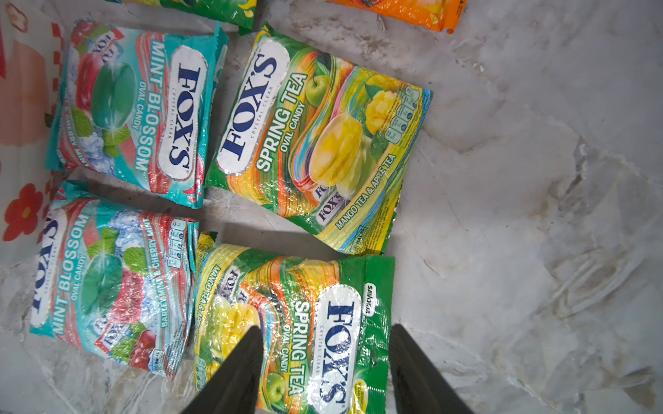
| camera range to the surface at (352, 338) | 0.172 meters. |
| camera range to the surface at (556, 145) | 0.177 meters. |
| camera range to the surface at (182, 100) | 0.186 meters. |
| camera range to the surface at (162, 252) | 0.200 meters. |
| camera range to the surface at (178, 180) | 0.195 meters. |
| camera range to the surface at (385, 63) | 0.193 meters. |
| distance the surface at (346, 170) to the surface at (182, 100) | 0.142 meters. |
| camera range to the surface at (346, 170) | 0.177 meters. |
